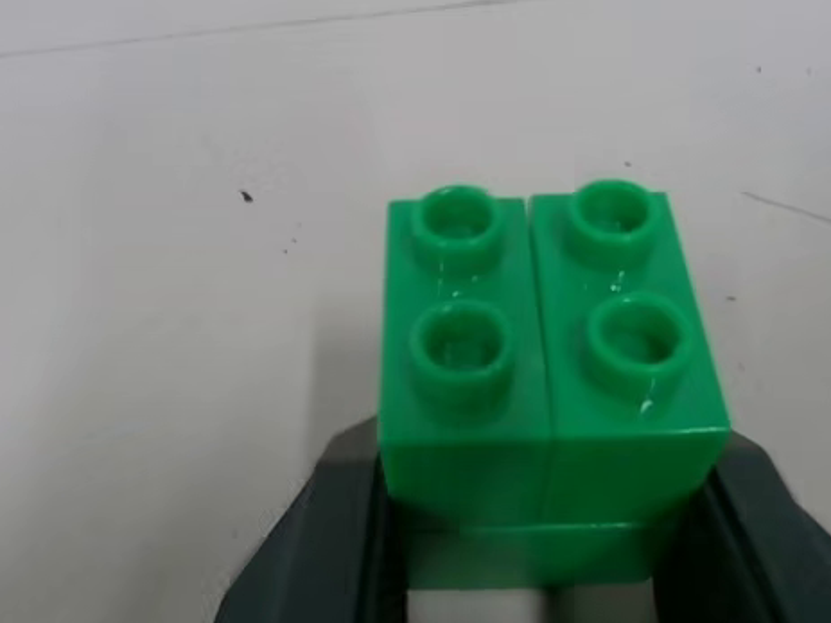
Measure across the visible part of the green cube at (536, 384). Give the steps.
Actual span: about 3.3 cm
Edge pixels: (379, 390), (718, 378)
Apparent span = sqrt((718 - 379)^2 + (390 - 378)^2) = 339 px
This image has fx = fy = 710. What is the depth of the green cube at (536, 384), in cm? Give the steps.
Distance = focal length * actual span / apparent span = 710 * 3.3 / 339 = 6.9 cm
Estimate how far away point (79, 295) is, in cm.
12.6
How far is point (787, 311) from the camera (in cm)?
12.2
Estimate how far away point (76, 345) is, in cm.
11.9
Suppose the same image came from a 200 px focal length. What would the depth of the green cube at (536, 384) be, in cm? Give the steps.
Distance = focal length * actual span / apparent span = 200 * 3.3 / 339 = 1.9 cm
